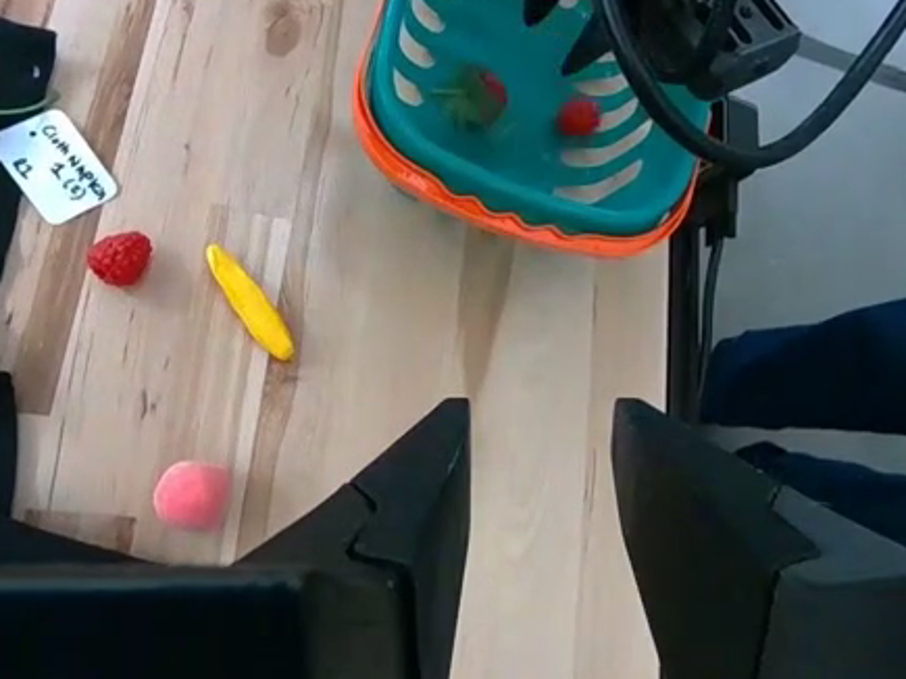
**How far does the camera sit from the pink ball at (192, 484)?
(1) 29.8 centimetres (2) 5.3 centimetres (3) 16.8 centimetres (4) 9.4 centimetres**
1

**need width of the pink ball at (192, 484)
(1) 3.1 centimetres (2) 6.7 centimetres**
1

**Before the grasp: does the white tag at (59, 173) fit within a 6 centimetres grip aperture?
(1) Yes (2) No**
1

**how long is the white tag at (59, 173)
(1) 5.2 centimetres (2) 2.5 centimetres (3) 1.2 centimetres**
1

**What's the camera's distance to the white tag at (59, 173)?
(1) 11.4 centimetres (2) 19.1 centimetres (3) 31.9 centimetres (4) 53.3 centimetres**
3

